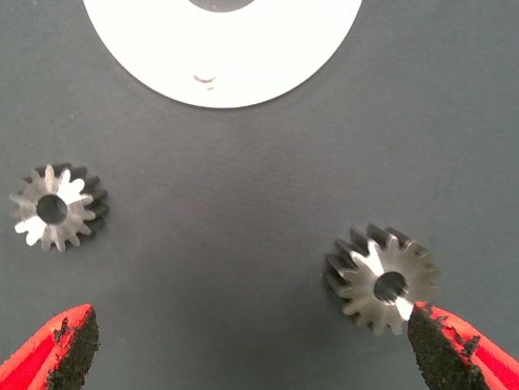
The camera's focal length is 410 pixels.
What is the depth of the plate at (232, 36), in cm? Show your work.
Real size: about 11.9 cm
Edges: (100, 36), (345, 36)
Apparent size = 345 - 100 = 245 px
Distance from the camera = focal length * real size / apparent size = 410 * 11.9 / 245 = 19.9 cm
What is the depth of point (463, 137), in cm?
20.9
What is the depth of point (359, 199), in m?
0.215
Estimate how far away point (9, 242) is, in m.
0.218
